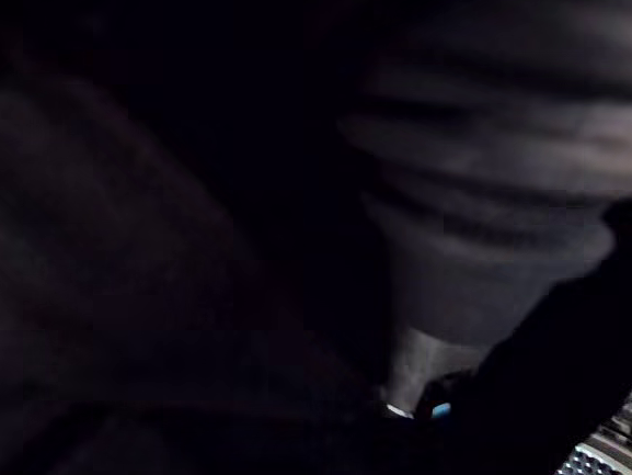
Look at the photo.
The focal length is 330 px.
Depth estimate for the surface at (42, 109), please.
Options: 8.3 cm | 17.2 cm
8.3 cm
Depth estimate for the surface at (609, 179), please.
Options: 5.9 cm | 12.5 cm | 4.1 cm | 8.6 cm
8.6 cm
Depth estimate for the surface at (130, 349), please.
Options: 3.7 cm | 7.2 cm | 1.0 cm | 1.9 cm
7.2 cm
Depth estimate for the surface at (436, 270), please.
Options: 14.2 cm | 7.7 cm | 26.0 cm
7.7 cm
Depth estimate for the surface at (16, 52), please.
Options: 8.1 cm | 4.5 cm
8.1 cm
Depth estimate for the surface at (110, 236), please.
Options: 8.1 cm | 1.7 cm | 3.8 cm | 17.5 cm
8.1 cm
